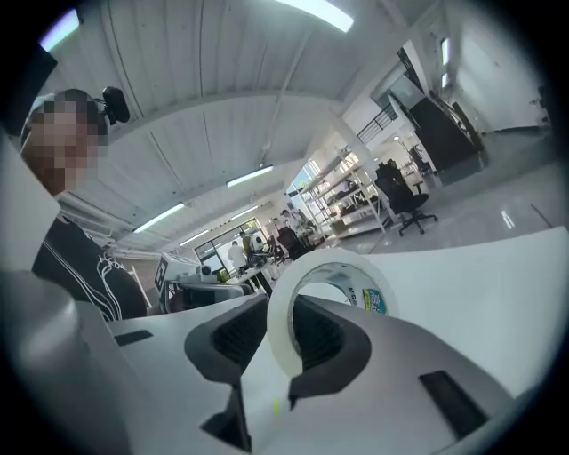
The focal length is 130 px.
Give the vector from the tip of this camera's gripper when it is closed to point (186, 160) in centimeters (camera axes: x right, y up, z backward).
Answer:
(-162.1, 120.4, -173.8)

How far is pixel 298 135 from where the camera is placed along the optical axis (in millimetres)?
2935

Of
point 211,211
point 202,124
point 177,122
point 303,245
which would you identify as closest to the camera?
point 177,122

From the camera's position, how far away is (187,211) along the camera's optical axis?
3316mm

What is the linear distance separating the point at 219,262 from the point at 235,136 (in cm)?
432.4

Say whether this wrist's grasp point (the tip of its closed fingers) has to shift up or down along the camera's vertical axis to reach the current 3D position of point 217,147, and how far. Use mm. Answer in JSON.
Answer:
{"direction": "up", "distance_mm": 1484}

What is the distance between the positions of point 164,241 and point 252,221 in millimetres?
3321

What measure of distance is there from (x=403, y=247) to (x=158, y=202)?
14.623 ft

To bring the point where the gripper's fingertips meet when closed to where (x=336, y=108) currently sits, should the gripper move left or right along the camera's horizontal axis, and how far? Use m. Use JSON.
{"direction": "right", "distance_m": 1.190}

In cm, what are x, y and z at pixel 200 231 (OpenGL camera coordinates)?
(-302.1, -12.0, -450.6)

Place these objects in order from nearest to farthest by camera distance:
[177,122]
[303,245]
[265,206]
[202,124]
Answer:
1. [177,122]
2. [202,124]
3. [303,245]
4. [265,206]

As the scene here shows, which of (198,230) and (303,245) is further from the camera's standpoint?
(198,230)

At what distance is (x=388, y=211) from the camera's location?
2384mm

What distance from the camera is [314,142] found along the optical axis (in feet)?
11.184

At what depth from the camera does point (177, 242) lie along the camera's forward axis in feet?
13.484

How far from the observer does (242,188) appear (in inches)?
159.09

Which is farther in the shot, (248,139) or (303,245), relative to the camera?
(303,245)

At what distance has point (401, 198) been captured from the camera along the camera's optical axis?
1.737 metres

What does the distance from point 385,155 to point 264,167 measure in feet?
24.279

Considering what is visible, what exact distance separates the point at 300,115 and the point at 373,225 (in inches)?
110.17

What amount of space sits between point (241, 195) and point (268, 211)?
126.8 centimetres

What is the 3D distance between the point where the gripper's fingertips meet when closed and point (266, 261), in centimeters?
210.5

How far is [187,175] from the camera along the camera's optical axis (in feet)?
7.089

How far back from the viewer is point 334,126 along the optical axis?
2510mm

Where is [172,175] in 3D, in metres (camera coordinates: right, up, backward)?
(-1.966, 0.949, -1.925)

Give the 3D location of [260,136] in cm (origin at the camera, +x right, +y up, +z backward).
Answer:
(-42.9, 184.0, -236.2)

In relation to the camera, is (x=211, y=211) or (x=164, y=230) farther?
(x=211, y=211)
